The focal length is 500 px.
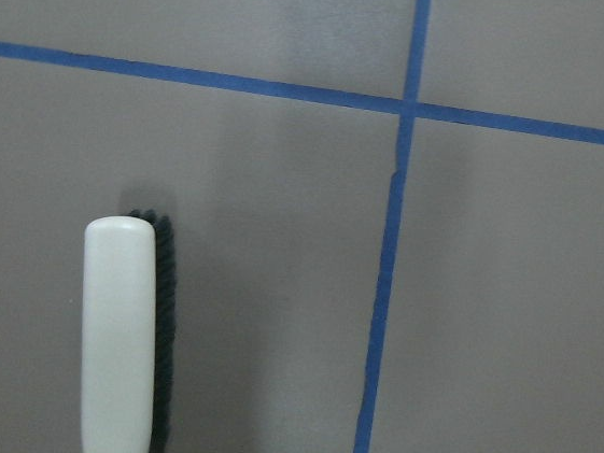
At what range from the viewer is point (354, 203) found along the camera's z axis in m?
0.33

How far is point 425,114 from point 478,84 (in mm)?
40

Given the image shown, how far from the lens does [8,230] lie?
0.33m

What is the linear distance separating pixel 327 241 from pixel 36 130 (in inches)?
8.20

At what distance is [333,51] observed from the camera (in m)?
0.33

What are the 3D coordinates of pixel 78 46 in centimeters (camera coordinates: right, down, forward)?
(-15.0, -12.0, 33.1)

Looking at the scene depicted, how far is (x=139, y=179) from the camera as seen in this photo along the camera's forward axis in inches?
12.99

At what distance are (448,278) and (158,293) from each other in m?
0.19

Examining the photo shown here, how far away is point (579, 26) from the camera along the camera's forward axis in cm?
32.4

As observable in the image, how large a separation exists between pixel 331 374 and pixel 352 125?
16.5cm

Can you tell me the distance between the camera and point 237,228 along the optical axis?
32.9 centimetres

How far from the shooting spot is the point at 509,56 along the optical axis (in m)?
0.33

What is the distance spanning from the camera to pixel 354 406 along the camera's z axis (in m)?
0.33

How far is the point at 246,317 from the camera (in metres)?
0.33

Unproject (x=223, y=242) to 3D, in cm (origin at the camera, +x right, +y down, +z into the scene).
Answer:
(-5.2, 1.1, 33.0)

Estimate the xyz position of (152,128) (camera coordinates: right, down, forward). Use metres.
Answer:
(-0.099, -0.065, 0.330)

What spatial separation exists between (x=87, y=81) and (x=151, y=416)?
0.22 meters

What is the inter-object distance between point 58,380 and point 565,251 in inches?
13.56
